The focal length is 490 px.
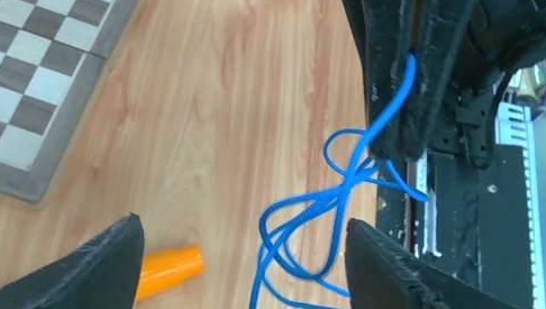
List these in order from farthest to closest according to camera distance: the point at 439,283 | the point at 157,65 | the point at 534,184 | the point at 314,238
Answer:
the point at 534,184
the point at 157,65
the point at 314,238
the point at 439,283

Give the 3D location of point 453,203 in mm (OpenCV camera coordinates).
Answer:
(175, 49, 481)

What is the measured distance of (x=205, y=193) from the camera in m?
0.44

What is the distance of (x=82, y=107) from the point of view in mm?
416

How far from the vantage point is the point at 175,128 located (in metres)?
0.45

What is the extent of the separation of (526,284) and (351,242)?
0.40 m

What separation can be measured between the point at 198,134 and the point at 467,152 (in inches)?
10.53

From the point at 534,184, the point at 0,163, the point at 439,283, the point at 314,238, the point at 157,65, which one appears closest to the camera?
the point at 439,283

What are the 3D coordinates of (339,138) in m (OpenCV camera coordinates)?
(0.065, -0.015, 0.485)

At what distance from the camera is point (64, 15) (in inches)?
17.49

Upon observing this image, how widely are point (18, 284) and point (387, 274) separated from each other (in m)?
0.07

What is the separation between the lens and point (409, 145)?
13.0cm

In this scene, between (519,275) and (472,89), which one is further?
(472,89)

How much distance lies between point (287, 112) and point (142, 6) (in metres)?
0.18

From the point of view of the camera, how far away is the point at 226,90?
479mm

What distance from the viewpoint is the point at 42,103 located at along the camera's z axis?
41.0 centimetres

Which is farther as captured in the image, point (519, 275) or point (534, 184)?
point (534, 184)

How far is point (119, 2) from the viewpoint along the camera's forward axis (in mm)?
461

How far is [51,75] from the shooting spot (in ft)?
1.38

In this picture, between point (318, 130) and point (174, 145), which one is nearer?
point (174, 145)

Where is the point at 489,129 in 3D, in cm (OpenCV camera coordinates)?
(22.0, -2.5, 50.8)

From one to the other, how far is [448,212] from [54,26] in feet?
1.35

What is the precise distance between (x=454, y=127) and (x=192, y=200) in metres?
0.27
